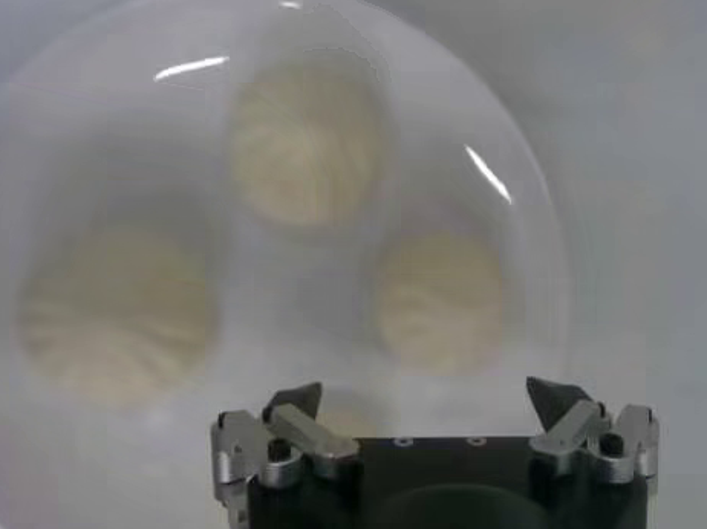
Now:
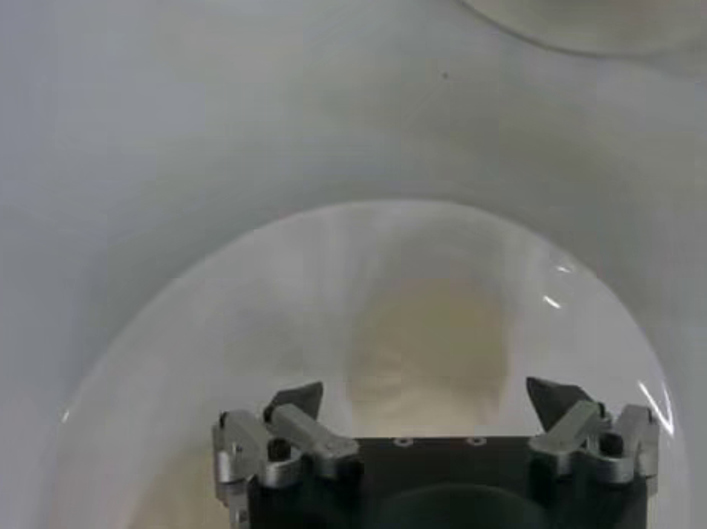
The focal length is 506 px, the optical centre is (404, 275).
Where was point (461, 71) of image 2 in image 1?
out of view
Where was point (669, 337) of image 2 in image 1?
[535, 129]
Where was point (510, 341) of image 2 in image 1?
[383, 127]
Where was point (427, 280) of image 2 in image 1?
[294, 66]
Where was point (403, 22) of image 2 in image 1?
out of view
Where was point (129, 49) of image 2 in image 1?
out of view
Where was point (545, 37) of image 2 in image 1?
out of view
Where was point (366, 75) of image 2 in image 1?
out of view
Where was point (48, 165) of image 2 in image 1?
out of view
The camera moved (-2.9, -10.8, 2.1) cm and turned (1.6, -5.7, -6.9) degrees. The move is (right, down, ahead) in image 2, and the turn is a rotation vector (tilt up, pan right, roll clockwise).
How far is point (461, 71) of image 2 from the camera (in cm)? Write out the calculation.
Match in image 1: out of view, so can't triangulate
Estimated depth ≈ 26.2 cm
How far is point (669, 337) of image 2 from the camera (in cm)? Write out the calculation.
Match in image 1: (535, 129)
Lens distortion: small
With the camera's turn undone = (535, 129) rotated by (-1.6, 5.7, 6.9) degrees = (605, 160)
Disparity in y = 160 - 337 = -177 px
Pixels from centre = 160 - 275 = -115 px
Depth = (focal length × move down - pixels from centre × move ahead) / disparity = (506 × (-10.8) - (-115) × 2.1) / (-177) = (-5464.8 - (-241.5)) / (-177) = -5223.3 / (-177) = 29.5 cm
